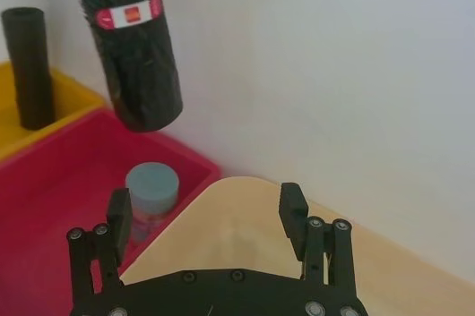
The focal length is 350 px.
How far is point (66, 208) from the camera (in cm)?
38.7
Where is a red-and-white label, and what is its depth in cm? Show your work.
Position in the image: (125, 16)
Edges: (97, 22), (162, 7)
Apparent size = √((162 − 97)² + (22 − 7)²) = 67 px
Real size ≈ 3.5 cm
Depth = focal length × real size ÷ apparent size = 350 × 3.5 ÷ 67 = 18.3 cm
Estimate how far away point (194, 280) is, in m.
0.114
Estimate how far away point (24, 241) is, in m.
0.349
